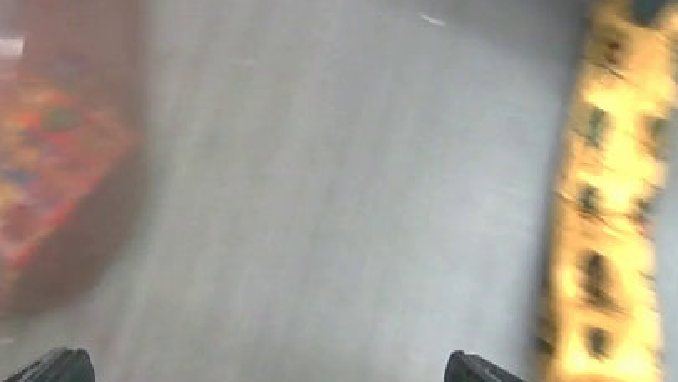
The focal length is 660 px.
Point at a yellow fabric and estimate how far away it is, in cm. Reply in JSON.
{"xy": [600, 332], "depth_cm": 24.1}
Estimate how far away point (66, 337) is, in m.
0.30
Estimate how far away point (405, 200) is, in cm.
29.4
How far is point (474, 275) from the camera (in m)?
0.28
